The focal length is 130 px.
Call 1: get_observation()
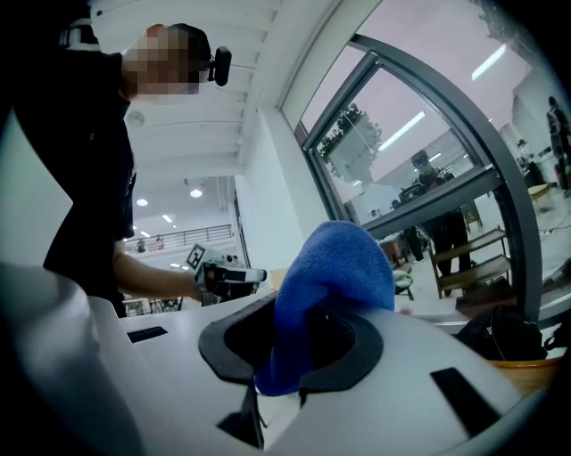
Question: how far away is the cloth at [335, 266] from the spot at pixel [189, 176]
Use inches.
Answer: 96.6in

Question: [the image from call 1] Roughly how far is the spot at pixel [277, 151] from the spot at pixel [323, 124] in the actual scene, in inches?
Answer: 15.7in

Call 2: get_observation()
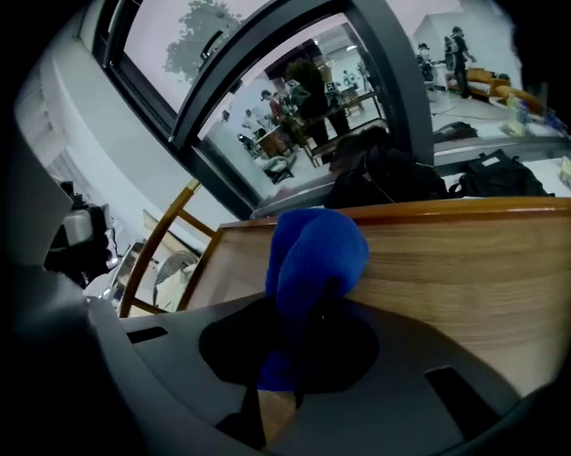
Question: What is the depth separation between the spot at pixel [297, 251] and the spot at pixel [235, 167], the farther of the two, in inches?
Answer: 28.8in

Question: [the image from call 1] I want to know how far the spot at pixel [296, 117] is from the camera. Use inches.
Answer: 40.2in

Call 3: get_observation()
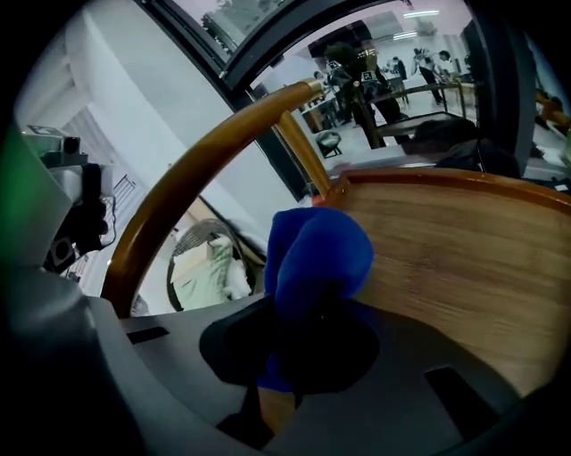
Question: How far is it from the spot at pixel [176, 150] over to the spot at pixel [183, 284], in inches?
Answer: 23.0in

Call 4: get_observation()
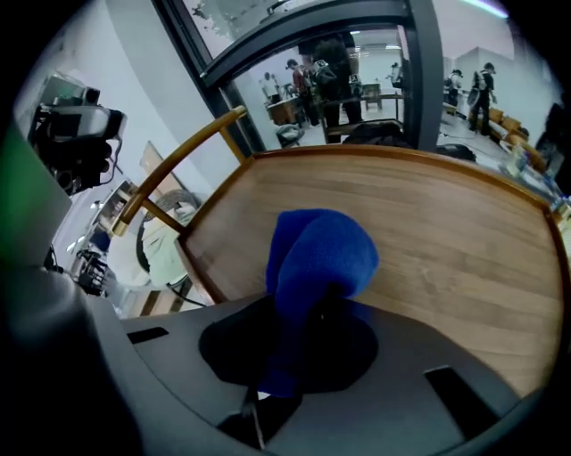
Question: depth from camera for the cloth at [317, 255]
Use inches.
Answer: 3.3in

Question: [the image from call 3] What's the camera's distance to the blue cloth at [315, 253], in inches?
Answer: 3.3in

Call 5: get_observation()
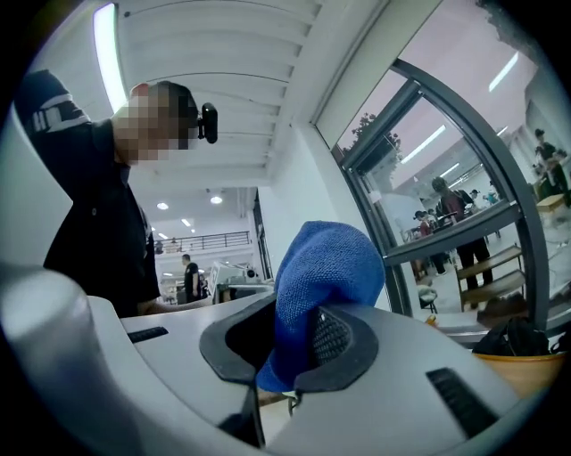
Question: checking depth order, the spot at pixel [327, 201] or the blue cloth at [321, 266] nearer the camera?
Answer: the blue cloth at [321, 266]

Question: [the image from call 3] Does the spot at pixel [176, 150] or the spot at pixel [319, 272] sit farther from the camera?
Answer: the spot at pixel [176, 150]

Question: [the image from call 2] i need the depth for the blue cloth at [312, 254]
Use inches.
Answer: 3.3in

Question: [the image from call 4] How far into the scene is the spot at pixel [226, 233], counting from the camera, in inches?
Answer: 8.2in

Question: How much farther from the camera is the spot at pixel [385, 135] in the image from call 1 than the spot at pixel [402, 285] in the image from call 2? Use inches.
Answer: 18.5in

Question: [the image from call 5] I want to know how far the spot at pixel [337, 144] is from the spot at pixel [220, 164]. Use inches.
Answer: 71.7in

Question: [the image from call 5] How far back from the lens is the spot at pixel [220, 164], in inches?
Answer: 76.0in

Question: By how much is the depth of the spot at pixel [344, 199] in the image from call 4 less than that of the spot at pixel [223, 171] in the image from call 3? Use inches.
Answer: 10.8in

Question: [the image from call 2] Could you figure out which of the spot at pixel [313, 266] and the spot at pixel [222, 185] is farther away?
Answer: the spot at pixel [222, 185]

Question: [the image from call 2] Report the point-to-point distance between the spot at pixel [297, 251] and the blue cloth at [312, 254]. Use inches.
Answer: 0.4in

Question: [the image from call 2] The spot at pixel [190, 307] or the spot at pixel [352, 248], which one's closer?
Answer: the spot at pixel [352, 248]

